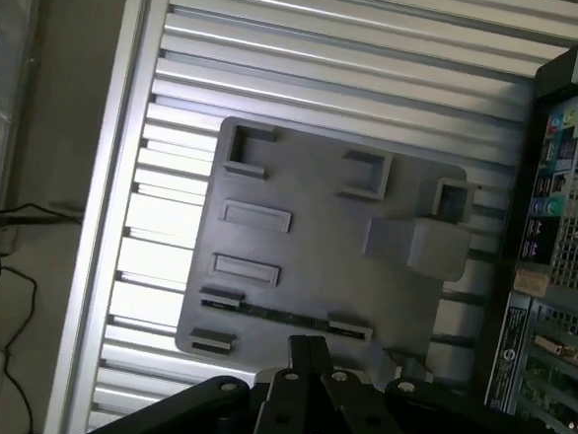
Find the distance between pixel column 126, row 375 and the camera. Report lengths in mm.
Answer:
337 millimetres.
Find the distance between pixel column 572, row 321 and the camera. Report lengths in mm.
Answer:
283 millimetres.
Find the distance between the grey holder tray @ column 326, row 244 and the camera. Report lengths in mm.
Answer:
334 millimetres.
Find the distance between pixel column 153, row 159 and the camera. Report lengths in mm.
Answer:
341 millimetres.
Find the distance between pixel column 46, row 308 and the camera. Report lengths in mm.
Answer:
1188 millimetres.
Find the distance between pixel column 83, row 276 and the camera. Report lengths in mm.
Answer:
335 millimetres.
